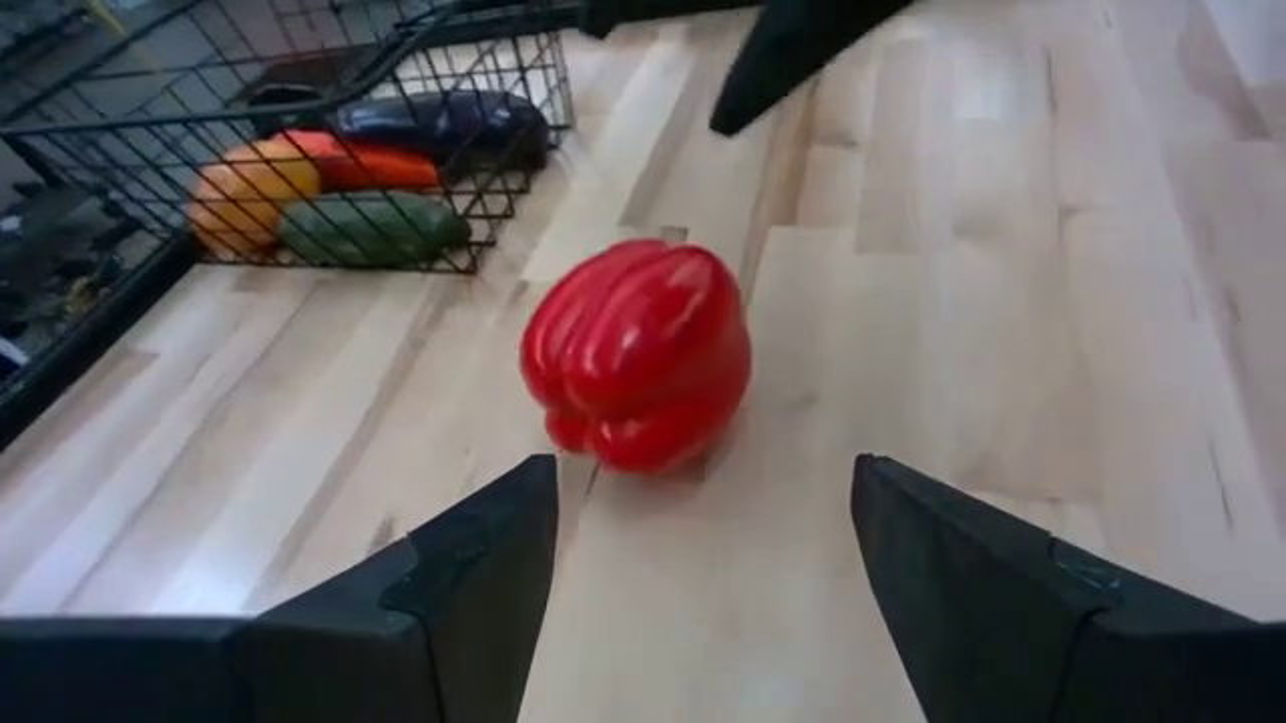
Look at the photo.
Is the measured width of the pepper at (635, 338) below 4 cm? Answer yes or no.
No.
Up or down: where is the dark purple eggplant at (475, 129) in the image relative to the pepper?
Up.
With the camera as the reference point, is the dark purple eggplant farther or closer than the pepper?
Farther.
